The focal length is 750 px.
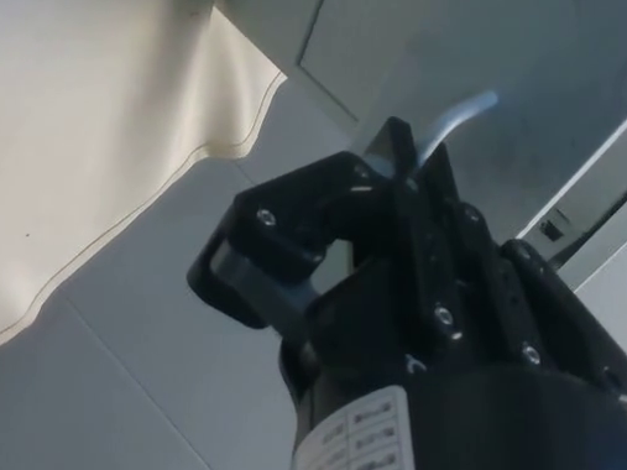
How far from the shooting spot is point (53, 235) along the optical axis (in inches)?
26.11

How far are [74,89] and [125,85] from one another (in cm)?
4.3

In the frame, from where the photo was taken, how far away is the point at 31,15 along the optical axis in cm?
47.2

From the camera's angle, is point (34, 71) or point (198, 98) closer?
point (34, 71)

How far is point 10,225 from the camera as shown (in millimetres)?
609

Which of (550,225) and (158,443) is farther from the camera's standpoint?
(158,443)

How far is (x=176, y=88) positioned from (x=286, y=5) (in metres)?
0.128

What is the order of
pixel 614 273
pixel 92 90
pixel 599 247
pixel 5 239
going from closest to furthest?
pixel 599 247 → pixel 92 90 → pixel 5 239 → pixel 614 273

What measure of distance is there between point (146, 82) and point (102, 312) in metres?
0.872

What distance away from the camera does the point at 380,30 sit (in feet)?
1.605

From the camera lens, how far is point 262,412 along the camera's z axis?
129.2cm

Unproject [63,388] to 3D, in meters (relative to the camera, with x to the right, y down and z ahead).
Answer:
(-0.451, 0.278, 1.348)

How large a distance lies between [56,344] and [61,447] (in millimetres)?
185

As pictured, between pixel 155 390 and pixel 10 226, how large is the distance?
30.34 inches

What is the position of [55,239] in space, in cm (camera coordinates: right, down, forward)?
(-23.0, 0.4, 67.0)

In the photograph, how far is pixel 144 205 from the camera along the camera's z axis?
0.734 meters

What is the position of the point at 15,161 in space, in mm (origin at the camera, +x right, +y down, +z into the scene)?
(-220, -54, 558)

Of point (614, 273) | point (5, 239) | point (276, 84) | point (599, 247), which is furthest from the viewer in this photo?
point (614, 273)

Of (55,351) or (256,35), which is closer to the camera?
(256,35)

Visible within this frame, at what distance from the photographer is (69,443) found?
4.324ft

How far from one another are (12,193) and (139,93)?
124mm

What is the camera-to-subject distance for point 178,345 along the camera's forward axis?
1.344 meters

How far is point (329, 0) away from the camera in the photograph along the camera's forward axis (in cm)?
50.7
